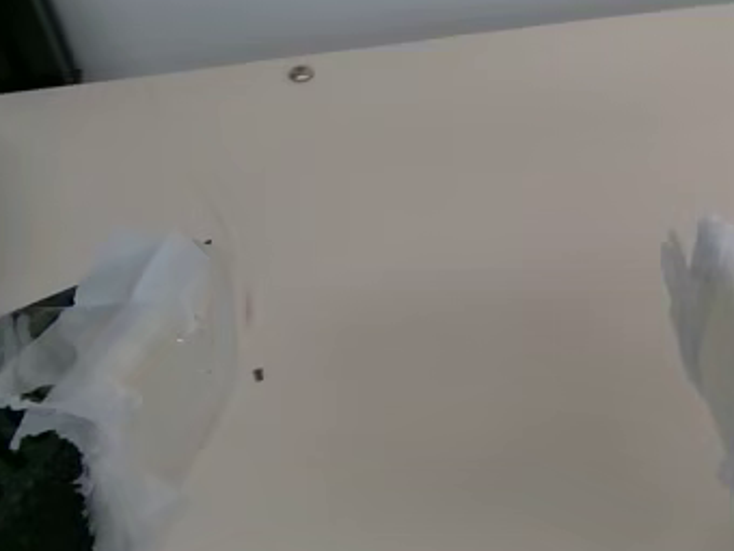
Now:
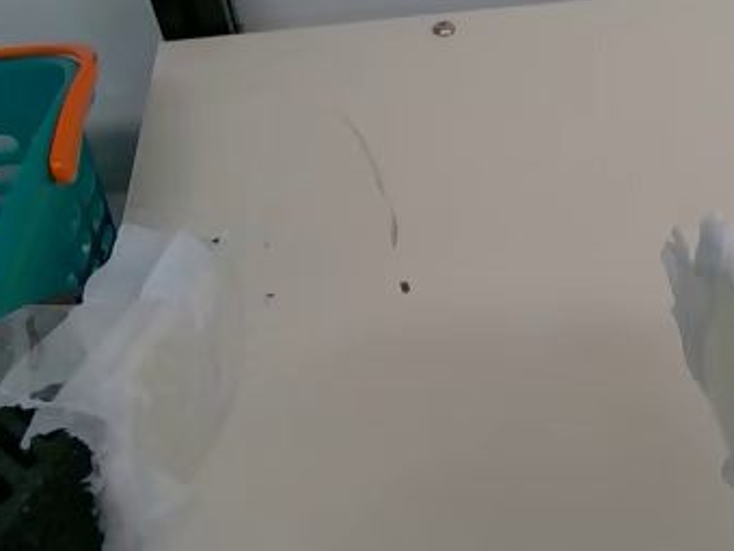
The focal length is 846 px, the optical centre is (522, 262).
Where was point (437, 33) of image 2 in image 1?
[293, 78]
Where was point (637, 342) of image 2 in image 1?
[505, 418]
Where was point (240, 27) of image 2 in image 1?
[78, 75]
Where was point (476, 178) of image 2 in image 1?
[335, 242]
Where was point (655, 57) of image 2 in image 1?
[522, 99]
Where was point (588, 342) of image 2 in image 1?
[453, 422]
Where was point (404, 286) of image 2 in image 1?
[259, 370]
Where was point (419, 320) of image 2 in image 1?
[275, 408]
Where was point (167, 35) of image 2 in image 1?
out of view
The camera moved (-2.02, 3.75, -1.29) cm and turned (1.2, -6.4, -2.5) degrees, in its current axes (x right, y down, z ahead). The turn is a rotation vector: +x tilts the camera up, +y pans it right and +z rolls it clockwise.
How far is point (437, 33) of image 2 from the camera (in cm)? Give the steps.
Match in image 1: (293, 78)
Lens distortion: small
Without the rotation = (293, 78) rotated by (-1.2, 6.4, 2.5) degrees = (400, 93)
Shift in y = 93 − 33 = 60 px
Pixels from centre = 93 − 262 = -169 px
Depth = (focal length × move down − pixels from centre × move ahead) ÷ shift = (846 × 3.75 − (-169) × (-1.29)) ÷ 60 = (3172.5 − 218.01) ÷ 60 = 2954.49 ÷ 60 = 49.2 cm
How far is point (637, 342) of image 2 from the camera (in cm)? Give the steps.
Match in image 1: (505, 418)
Lens distortion: small
Without the rotation = (505, 418) rotated by (-1.2, 6.4, 2.5) degrees = (593, 438)
Shift in y = 438 − 342 = 96 px
Pixels from centre = 438 − 262 = 176 px
Depth = (focal length × move down − pixels from centre × move ahead) ÷ shift = (846 × 3.75 − 176 × (-1.29)) ÷ 96 = (3172.5 − (-227.04)) ÷ 96 = 3399.54 ÷ 96 = 35.4 cm
